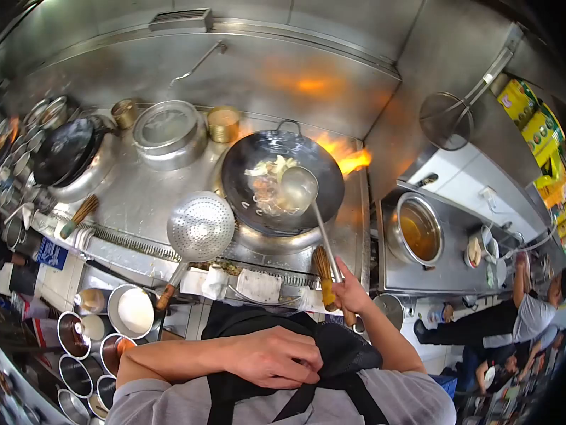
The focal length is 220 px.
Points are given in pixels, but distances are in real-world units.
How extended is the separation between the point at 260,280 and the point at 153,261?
1.304 ft

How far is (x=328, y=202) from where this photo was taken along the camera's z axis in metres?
0.78

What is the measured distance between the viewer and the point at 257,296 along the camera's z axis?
0.68 m

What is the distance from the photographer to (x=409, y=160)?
2.424 feet

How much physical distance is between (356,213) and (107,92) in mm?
1544

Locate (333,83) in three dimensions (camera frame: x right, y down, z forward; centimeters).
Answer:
(25.5, -61.4, 89.2)

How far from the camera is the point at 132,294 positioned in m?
0.53

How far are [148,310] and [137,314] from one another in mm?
59

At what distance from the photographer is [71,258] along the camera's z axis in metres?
1.22

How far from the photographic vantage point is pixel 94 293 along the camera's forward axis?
0.44 metres

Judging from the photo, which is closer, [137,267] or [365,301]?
[365,301]

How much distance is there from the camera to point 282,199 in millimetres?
784

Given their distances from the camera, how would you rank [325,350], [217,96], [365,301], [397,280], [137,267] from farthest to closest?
[217,96] → [397,280] → [137,267] → [365,301] → [325,350]

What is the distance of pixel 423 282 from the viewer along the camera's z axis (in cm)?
77.8

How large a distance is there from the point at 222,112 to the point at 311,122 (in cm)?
48.5

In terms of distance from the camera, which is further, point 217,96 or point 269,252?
point 217,96

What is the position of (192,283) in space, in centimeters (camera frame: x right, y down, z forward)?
(-30.1, 24.1, 66.1)

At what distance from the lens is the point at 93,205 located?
2.416 feet

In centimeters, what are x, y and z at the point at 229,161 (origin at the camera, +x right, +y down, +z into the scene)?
(-19.0, -18.4, 74.7)

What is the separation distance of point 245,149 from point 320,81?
51.8cm

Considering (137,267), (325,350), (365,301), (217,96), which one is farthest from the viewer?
(217,96)

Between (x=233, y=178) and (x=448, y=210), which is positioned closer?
(x=233, y=178)

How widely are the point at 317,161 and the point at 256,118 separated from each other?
1.517 feet
